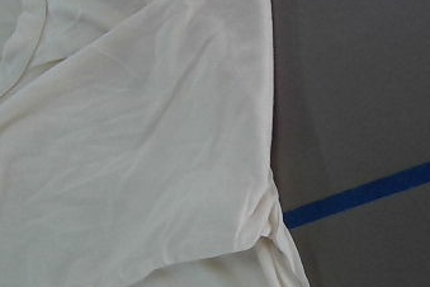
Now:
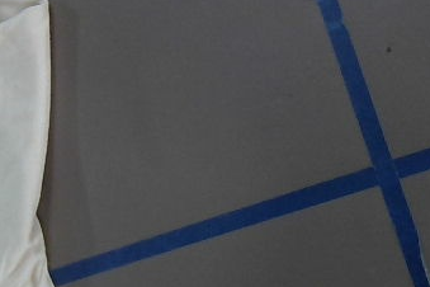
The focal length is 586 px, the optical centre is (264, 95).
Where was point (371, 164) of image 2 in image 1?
out of view
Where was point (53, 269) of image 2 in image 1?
[285, 212]
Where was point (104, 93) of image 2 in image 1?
[331, 30]
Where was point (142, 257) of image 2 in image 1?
[384, 194]
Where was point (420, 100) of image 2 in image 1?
out of view
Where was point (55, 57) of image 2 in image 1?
out of view
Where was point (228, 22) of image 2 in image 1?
out of view
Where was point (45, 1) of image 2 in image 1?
out of view
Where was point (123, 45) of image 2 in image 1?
out of view
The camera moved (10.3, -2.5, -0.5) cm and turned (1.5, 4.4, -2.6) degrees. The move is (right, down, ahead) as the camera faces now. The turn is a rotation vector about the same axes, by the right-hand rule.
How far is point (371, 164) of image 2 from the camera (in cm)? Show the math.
In image 1: out of view, so can't triangulate
Depth ≈ 29.3 cm
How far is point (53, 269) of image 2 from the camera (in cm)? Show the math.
In image 1: (285, 212)
Lens distortion: small
Corrected for the turn = (285, 212) rotated by (-1.5, -4.4, 2.6) degrees = (234, 228)
Disparity in x = 234 - 53 = 181 px
Pixels from centre = 234 - 264 = -30 px
Depth = (focal length · move right - pixels from centre · move ahead) / disparity = (586 · 10.3 - (-30) · (-0.5)) / 181 = (6035.8 - 15) / 181 = 6020.8 / 181 = 33.3 cm
